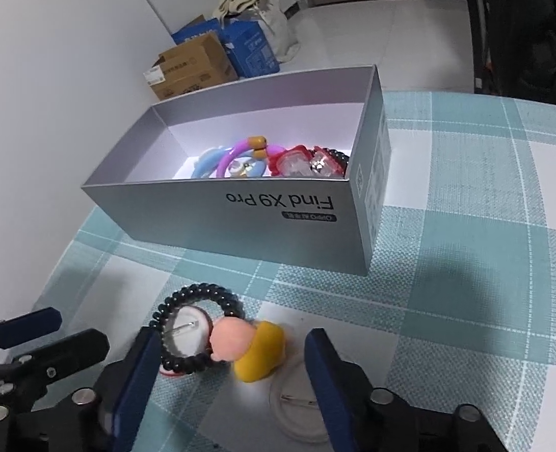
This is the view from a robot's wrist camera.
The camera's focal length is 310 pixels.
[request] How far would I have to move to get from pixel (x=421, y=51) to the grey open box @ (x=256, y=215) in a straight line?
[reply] roughly 1.377 m
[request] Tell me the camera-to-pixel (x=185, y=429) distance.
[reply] roughly 0.122 m
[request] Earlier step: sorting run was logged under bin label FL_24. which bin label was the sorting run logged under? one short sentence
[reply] The sorting run was logged under bin label FL_24.
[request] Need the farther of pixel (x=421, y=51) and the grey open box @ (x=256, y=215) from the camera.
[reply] pixel (x=421, y=51)
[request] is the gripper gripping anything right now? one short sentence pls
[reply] No, its fingers look open, on either side of a peach and yellow piece on the table.
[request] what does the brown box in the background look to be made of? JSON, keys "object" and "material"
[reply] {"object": "brown box", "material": "cardboard"}
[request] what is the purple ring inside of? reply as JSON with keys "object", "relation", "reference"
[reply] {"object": "purple ring", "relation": "in", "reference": "grey open box"}
